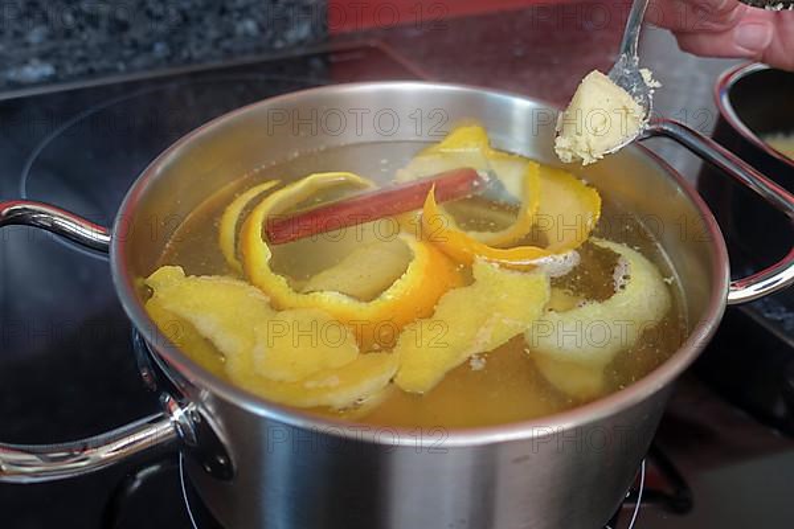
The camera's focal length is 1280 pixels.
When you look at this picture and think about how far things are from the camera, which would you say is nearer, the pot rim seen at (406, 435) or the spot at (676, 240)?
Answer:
the pot rim seen at (406, 435)
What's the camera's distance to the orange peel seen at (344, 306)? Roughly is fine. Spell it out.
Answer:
forty-seven centimetres
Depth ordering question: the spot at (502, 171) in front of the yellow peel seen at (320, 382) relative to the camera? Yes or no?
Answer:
no
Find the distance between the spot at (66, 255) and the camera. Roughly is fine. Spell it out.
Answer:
fifty-nine centimetres
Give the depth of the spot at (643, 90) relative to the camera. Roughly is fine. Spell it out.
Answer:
fifty-three centimetres
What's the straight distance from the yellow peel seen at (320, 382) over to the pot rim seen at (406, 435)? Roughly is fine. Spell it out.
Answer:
six centimetres
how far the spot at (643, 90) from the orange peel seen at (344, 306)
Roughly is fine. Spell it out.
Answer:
sixteen centimetres
